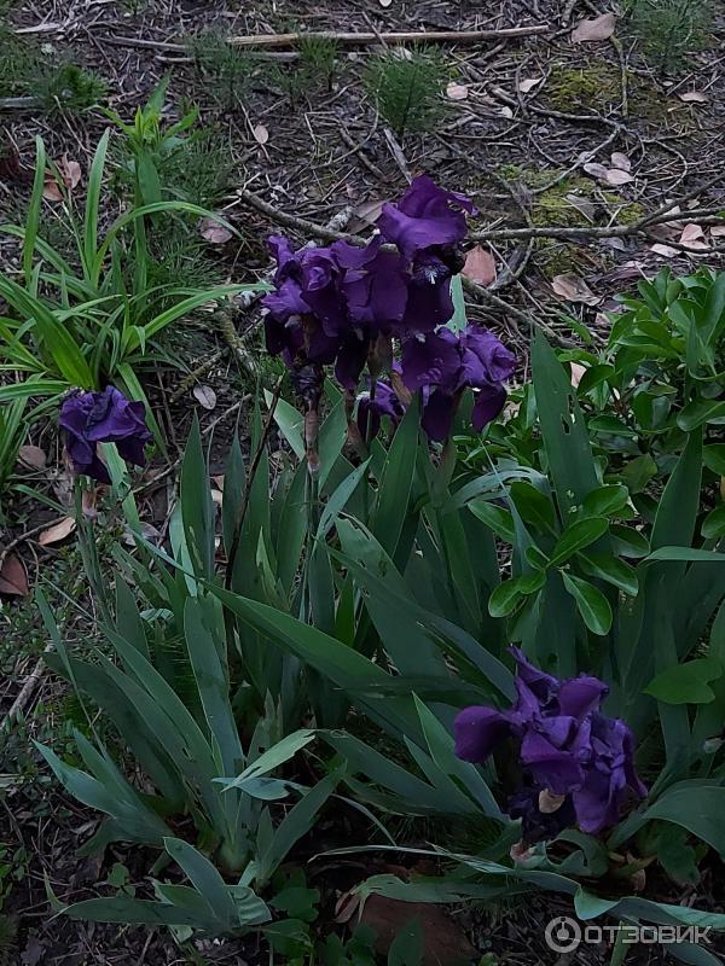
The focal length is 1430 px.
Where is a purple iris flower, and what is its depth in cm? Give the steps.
Pixel: (558, 748)
Edge pixels: (474, 706), (631, 798)
Size in the image = √((631 - 474)² + (798 - 706)²) = 182 px
Actual size ≈ 12.1 cm
Depth = focal length · actual size / size in the image = 1430 · 12.1 / 182 = 95.1 cm
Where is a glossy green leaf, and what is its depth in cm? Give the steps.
Pixel: (590, 604)
Edge pixels: (564, 570), (608, 632)
Size in the image = √((608 - 564)² + (632 - 570)²) = 76 px
Actual size ≈ 5.7 cm
Depth = focal length · actual size / size in the image = 1430 · 5.7 / 76 = 107.2 cm
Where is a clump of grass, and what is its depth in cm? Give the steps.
Pixel: (407, 88)
Edge pixels: (401, 48), (415, 133)
Size in the image = √((415 - 401)² + (133 - 48)²) = 86 px
Actual size ≈ 12.3 cm
Depth = focal length · actual size / size in the image = 1430 · 12.3 / 86 = 204.5 cm
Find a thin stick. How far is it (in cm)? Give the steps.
Pixel: (392, 38)
Edge pixels: (230, 40), (549, 30)
Size in the image = √((549 - 230)² + (40 - 30)²) = 319 px
Actual size ≈ 50.3 cm
Depth = focal length · actual size / size in the image = 1430 · 50.3 / 319 = 225.5 cm
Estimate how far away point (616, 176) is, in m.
2.02
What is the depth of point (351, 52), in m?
2.25
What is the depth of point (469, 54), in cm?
226.5
